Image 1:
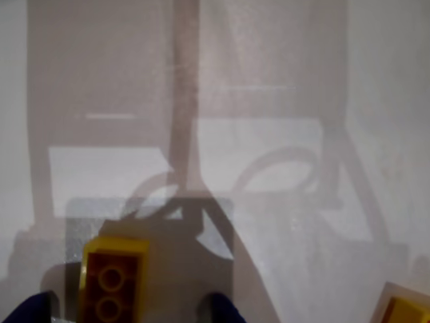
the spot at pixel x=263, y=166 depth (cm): 10.9
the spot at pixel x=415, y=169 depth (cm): 11.0
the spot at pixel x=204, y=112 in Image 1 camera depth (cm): 10.8
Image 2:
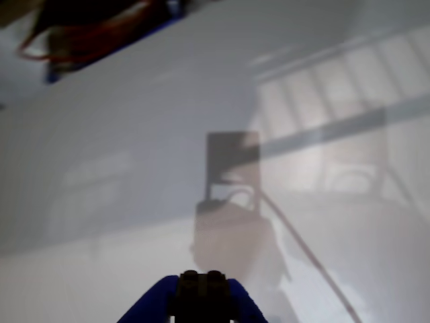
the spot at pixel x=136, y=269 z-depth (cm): 25.9
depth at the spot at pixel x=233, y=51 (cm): 25.5
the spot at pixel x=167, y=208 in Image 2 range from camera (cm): 25.8
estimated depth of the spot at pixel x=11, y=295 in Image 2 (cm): 32.6
